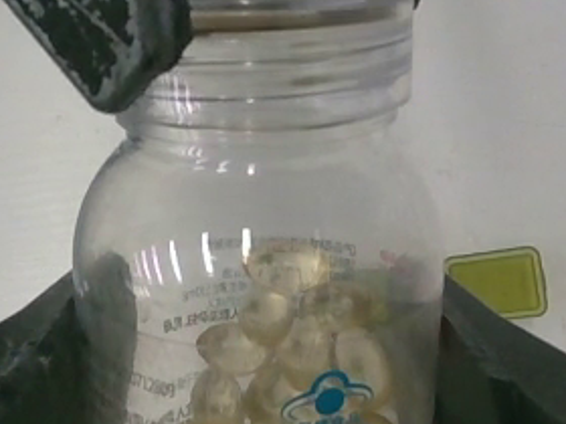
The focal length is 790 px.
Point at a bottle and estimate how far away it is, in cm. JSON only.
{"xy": [259, 257], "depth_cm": 9.2}
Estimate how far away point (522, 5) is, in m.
0.391
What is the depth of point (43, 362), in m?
0.093
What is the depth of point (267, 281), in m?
0.092
